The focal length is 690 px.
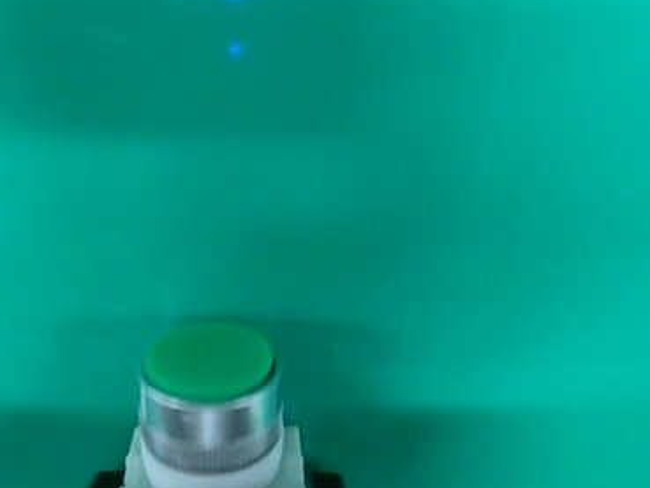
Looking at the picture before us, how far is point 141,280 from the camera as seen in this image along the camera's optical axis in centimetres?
13.3

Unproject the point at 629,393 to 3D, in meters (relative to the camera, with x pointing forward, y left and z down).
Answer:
(0.156, -0.067, 0.033)

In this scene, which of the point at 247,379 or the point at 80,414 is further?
the point at 80,414

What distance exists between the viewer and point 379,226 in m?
0.13

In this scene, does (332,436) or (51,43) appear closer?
(51,43)

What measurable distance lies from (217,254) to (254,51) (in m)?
0.04

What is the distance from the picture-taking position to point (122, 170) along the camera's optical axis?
0.405 ft

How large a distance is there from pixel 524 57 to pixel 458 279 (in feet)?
0.14

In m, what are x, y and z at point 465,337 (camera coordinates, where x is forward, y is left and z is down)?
(0.146, -0.029, 0.020)

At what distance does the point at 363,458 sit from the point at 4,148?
10.2 cm

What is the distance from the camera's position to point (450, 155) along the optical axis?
0.424 feet

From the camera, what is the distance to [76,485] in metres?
0.15

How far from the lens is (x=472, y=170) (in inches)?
5.16

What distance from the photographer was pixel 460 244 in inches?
5.39

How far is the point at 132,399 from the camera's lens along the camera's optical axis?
0.14 metres

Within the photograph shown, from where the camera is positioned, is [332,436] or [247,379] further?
[332,436]

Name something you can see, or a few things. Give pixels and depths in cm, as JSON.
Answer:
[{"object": "green tray", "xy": [536, 212], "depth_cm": 13.6}, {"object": "green button", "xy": [210, 441], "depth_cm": 11.5}]

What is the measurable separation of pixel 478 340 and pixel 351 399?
3.0cm
